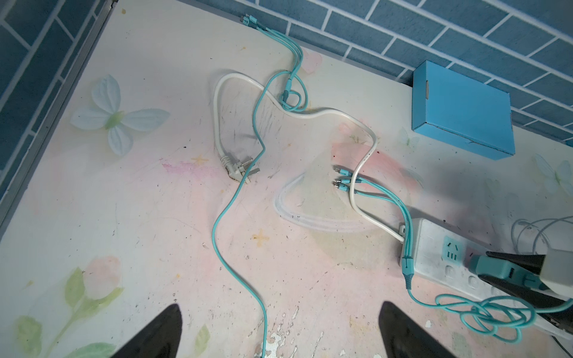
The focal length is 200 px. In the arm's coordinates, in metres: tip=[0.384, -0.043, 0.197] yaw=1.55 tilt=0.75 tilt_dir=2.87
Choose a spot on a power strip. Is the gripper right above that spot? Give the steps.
Power strip: at (442, 251)
Spot straight below the gripper: (249, 267)
Error right in the picture ≈ 0.279 m
Error up in the picture ≈ 0.019 m
Picture right, in the arm's axes = (cos(yaw), sin(yaw)) = (cos(1.55), sin(1.55)) = (0.021, 1.000)
Picture up, in the arm's axes = (-sin(yaw), cos(yaw)) = (-1.000, 0.021)
Move = error right × picture right + error up × picture up = 0.279 × (0.021, 1.000) + 0.019 × (-1.000, 0.021) = (-0.013, 0.279) m
Goal = tip + move = (0.384, -0.043) + (-0.013, 0.279) = (0.371, 0.236) m
Length of the move = √((-0.013)² + 0.279²) = 0.279 m
Lined up (within 0.02 m)? 0.279 ≥ 0.02, so no
